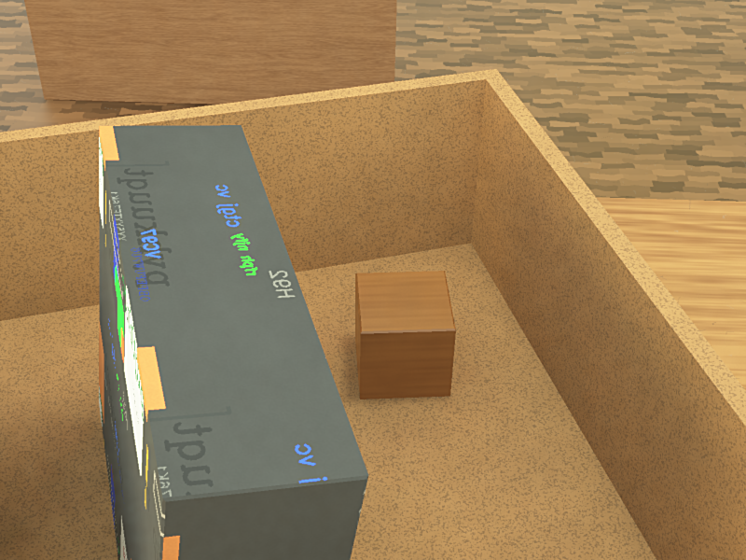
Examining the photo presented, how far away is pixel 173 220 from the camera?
0.414m

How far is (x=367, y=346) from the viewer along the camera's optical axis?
0.551m

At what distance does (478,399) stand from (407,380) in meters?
0.042

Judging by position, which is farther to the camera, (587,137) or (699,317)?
(587,137)

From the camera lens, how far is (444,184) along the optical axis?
64.9 centimetres

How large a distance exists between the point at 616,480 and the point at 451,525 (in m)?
0.086

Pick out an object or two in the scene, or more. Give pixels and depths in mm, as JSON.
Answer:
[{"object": "box", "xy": [213, 362], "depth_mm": 354}]

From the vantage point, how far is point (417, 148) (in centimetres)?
62.8

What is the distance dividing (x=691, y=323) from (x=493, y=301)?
0.658 feet

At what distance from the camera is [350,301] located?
63.9cm

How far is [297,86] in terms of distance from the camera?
241.2 centimetres

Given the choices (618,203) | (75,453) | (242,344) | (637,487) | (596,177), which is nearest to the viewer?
(242,344)

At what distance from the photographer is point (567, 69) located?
8.553 ft

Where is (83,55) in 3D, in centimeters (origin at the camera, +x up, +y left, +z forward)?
(49.7, 64.2, 238.0)

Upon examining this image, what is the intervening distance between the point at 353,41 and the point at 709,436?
2000 mm

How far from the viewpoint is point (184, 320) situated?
368 millimetres

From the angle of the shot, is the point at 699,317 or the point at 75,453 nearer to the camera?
the point at 75,453

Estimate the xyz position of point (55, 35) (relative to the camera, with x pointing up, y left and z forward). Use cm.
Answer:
(53.4, 69.6, 235.2)
